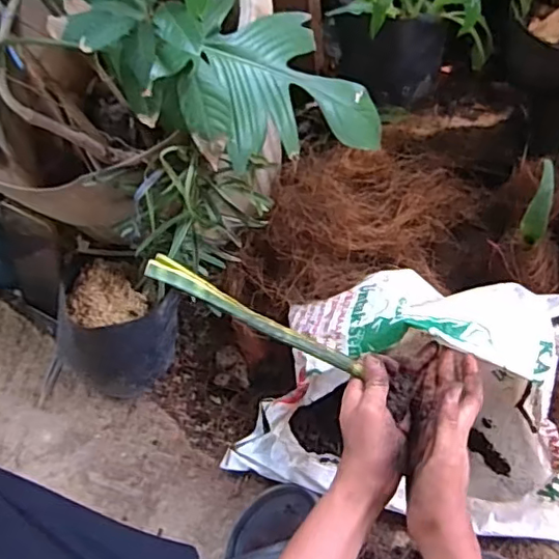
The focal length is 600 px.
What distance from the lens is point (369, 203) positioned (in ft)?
2.23

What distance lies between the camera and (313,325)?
0.63 m

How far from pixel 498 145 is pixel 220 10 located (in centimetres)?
41.2

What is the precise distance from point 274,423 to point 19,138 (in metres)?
0.48

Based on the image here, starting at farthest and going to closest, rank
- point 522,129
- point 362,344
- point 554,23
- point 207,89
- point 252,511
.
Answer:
point 522,129 → point 554,23 → point 252,511 → point 362,344 → point 207,89

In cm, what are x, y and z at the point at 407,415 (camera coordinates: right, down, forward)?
(12.0, 12.7, 55.2)

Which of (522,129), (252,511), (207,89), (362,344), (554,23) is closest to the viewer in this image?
(207,89)

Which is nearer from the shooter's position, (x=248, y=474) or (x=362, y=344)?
(x=362, y=344)

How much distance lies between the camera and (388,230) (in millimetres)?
669

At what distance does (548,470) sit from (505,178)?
1.195ft

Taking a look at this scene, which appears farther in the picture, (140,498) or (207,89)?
(140,498)

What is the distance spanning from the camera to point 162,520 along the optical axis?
0.66 m

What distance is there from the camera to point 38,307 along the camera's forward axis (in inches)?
31.42

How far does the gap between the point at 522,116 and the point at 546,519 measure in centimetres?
50.1

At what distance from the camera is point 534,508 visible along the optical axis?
0.61 metres

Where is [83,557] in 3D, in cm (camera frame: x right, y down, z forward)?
(-15.2, 21.7, 46.6)

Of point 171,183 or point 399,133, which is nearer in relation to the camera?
point 171,183

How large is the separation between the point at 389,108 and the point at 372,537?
51.1 cm

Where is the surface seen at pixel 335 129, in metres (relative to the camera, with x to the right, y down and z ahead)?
(0.054, -0.144, 0.582)

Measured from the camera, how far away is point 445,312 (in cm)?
59.6

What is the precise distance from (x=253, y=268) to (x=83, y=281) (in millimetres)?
193

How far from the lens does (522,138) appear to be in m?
0.79

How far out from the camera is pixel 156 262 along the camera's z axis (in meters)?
0.53
